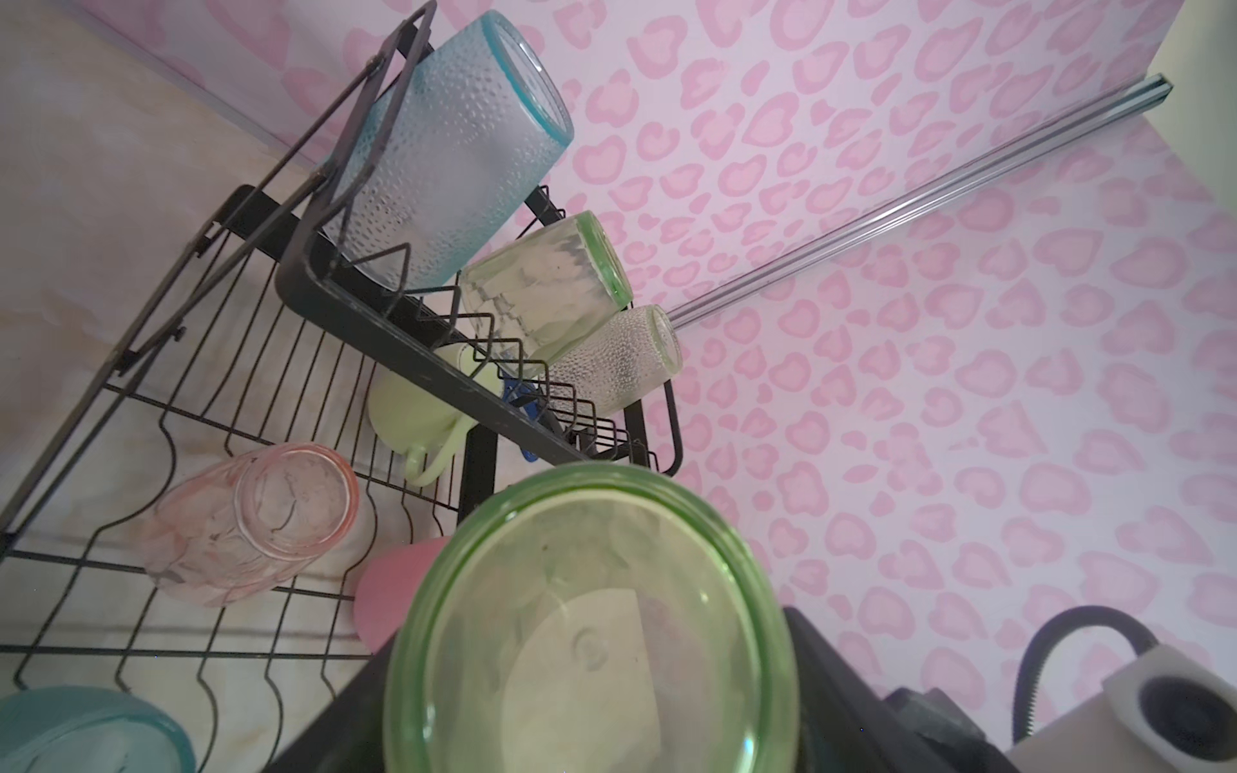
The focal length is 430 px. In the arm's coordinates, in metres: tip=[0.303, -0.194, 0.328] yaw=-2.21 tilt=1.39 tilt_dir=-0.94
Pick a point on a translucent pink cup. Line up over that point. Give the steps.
Translucent pink cup: at (259, 513)
Where the gripper would land: (182, 722)
Gap right in the image ≈ -0.003 m
Gap up in the image ≈ 0.085 m
Image right, in the arm's axes = (cos(yaw), sin(yaw)) = (cos(-2.21), sin(-2.21)) = (-0.597, -0.803)
Image up, in the arm's axes = (-sin(yaw), cos(yaw)) = (0.803, -0.597)
Move = gap right × image right + gap up × image up = -0.003 × (-0.597, -0.803) + 0.085 × (0.803, -0.597) = (0.070, -0.048) m
New position = tip + move = (0.303, -0.194) + (0.070, -0.048) = (0.373, -0.242) m
Distance to move = √(0.070² + (-0.048)²) = 0.085 m
Lined up before moving (within 0.02 m)? 0.085 ≥ 0.02, so no
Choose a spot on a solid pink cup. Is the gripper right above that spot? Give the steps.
Solid pink cup: at (393, 575)
Where the gripper would land: (182, 722)
Gap right in the image ≈ 0.112 m
Gap up in the image ≈ 0.103 m
Image right, in the arm's axes = (cos(yaw), sin(yaw)) = (cos(-2.21), sin(-2.21)) = (-0.597, -0.803)
Image up, in the arm's axes = (-sin(yaw), cos(yaw)) = (0.803, -0.597)
Move = gap right × image right + gap up × image up = 0.112 × (-0.597, -0.803) + 0.103 × (0.803, -0.597) = (0.016, -0.151) m
New position = tip + move = (0.303, -0.194) + (0.016, -0.151) = (0.319, -0.345) m
Distance to move = √(0.016² + (-0.151)²) = 0.152 m
Lined up (within 0.02 m)? 0.152 ≥ 0.02, so no
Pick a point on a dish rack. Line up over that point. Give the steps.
Dish rack: at (225, 377)
Where the gripper would land: (182, 722)
Gap right in the image ≈ -0.036 m (as if seen from straight overhead; perspective puts the point's pixel right of the landing spot)
Gap up in the image ≈ 0.204 m
Image right, in the arm's axes = (cos(yaw), sin(yaw)) = (cos(-2.21), sin(-2.21)) = (-0.597, -0.803)
Image up, in the arm's axes = (-sin(yaw), cos(yaw)) = (0.803, -0.597)
Move = gap right × image right + gap up × image up = -0.036 × (-0.597, -0.803) + 0.204 × (0.803, -0.597) = (0.185, -0.093) m
New position = tip + move = (0.303, -0.194) + (0.185, -0.093) = (0.488, -0.287) m
Distance to move = √(0.185² + (-0.093)²) = 0.207 m
Lined up before moving (within 0.02 m)? 0.207 ≥ 0.02, so no
